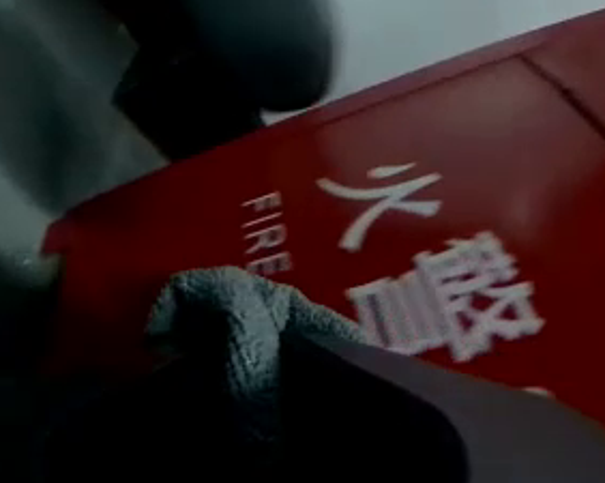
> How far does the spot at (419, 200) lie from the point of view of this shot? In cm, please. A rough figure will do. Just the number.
13
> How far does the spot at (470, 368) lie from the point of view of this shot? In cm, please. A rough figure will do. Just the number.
10
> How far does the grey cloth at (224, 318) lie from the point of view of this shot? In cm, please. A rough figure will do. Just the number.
10
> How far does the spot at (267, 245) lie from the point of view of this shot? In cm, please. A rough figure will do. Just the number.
14
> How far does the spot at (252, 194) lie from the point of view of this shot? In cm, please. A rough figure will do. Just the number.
16
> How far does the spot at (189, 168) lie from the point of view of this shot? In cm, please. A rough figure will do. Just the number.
19
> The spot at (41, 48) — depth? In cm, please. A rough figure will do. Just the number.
24
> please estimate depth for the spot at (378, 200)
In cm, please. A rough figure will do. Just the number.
14
